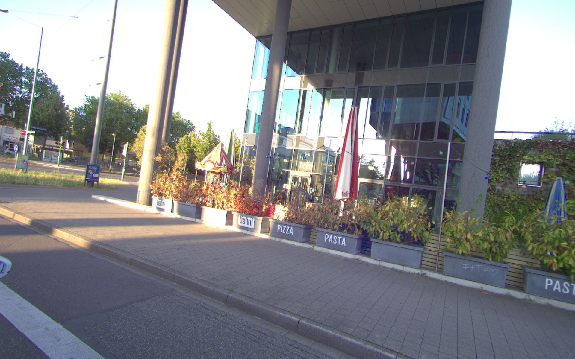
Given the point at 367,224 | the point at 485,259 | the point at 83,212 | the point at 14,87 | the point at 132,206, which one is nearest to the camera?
the point at 485,259

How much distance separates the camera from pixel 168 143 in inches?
544

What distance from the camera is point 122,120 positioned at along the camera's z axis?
193ft

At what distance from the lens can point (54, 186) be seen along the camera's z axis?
49.2 ft

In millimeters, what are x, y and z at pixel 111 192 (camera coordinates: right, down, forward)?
(-9604, 243, 16038)

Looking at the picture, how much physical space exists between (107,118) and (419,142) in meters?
59.4

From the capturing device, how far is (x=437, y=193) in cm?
1354

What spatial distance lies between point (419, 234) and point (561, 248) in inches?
83.5

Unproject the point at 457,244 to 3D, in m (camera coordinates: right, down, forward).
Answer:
(3.26, 1.07, 5.72)

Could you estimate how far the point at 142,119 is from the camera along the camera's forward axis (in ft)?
223

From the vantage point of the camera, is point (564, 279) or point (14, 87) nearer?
point (564, 279)

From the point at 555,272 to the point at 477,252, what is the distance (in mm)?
1153

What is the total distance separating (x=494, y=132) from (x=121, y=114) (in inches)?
2896

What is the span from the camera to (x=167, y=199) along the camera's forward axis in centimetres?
1030

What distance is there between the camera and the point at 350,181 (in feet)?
34.4

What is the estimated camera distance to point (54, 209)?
27.0ft

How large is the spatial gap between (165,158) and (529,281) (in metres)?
11.8

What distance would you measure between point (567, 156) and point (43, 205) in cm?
2253

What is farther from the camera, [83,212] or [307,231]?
[83,212]

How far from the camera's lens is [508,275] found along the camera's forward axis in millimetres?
5313

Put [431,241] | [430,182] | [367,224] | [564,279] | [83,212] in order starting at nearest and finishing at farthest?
1. [564,279]
2. [431,241]
3. [367,224]
4. [83,212]
5. [430,182]

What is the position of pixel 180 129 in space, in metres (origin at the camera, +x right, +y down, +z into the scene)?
(-27.29, -14.17, 74.45)
